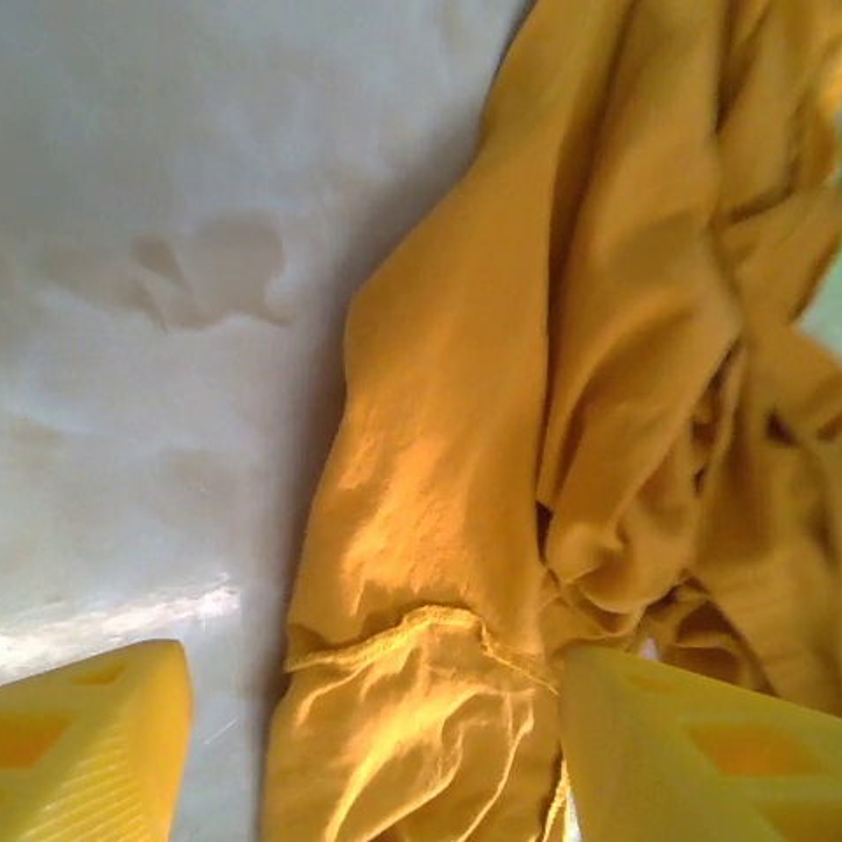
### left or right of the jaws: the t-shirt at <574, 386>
right

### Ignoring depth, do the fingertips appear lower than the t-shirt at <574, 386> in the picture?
yep

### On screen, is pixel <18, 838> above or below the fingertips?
below

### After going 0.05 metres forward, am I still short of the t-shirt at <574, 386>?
yep

